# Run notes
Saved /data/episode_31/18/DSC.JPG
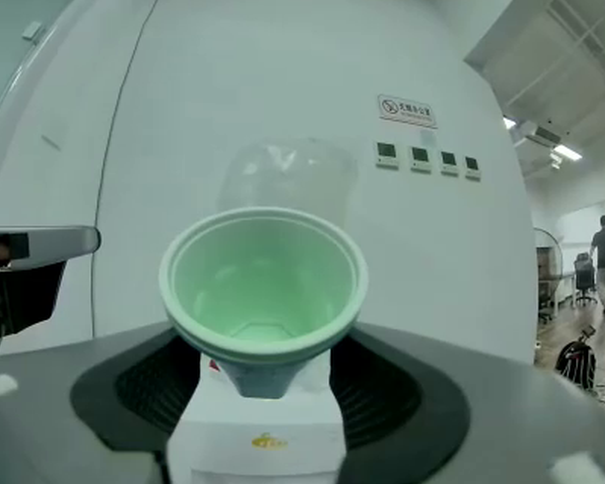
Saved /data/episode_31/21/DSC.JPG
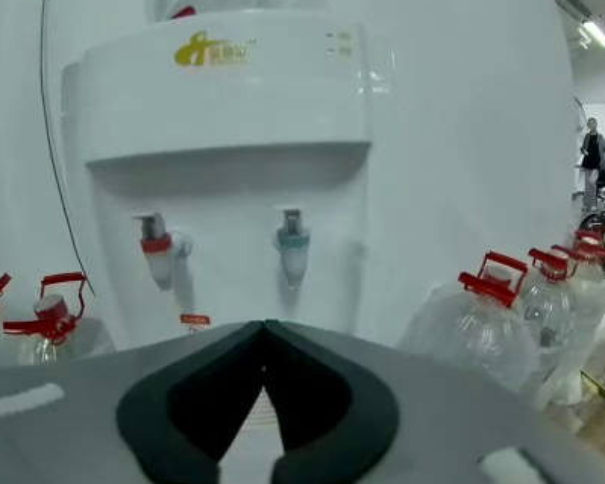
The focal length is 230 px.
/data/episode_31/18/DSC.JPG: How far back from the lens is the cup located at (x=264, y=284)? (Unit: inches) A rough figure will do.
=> 4 inches
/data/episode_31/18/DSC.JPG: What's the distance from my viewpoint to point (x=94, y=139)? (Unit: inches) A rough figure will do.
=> 21 inches
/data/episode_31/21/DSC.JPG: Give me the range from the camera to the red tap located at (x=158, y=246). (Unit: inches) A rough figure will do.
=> 6 inches
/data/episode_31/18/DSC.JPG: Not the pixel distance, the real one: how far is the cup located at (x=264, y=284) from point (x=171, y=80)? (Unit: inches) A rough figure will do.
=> 36 inches
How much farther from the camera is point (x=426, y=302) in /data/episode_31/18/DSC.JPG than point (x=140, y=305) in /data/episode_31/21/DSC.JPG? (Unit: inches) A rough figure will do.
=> 20 inches
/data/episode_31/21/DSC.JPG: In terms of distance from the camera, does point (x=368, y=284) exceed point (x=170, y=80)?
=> yes
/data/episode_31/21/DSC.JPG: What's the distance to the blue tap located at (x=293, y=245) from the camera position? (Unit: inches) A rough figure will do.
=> 6 inches
